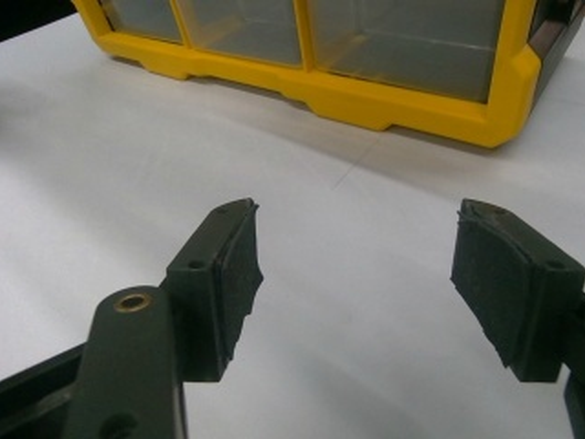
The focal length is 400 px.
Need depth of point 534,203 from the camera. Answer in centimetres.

18.2

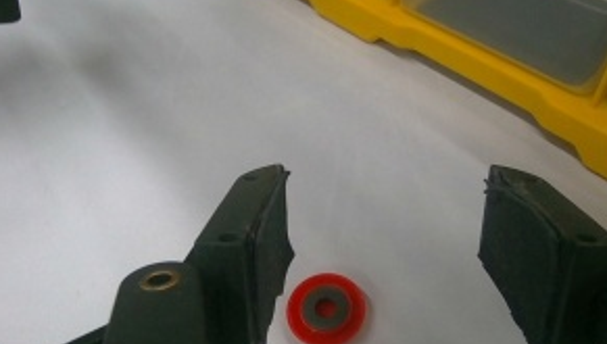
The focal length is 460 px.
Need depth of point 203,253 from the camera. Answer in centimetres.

7.6

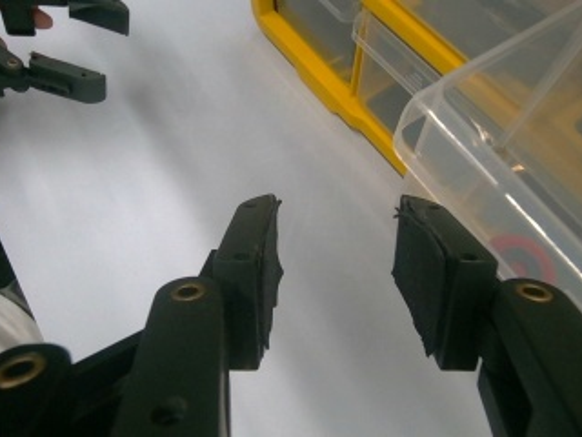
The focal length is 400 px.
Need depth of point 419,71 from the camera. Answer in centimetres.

22.2

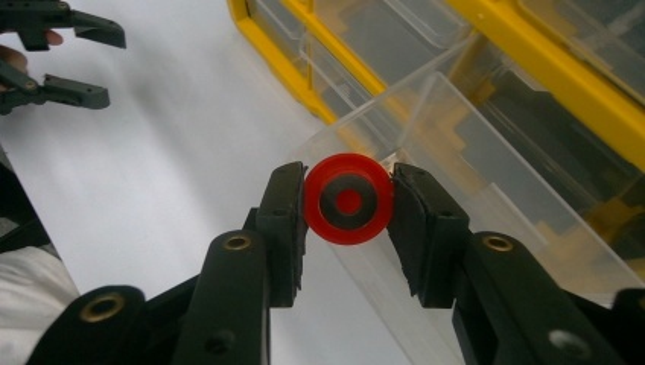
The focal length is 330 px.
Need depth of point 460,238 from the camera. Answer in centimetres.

7.3

